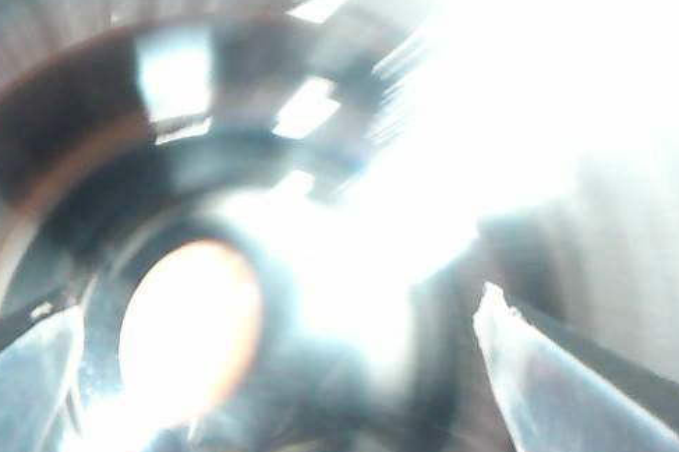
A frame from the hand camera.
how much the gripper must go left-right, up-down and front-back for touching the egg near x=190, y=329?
left by 3.8 cm, then down by 8.0 cm, then forward by 10.6 cm
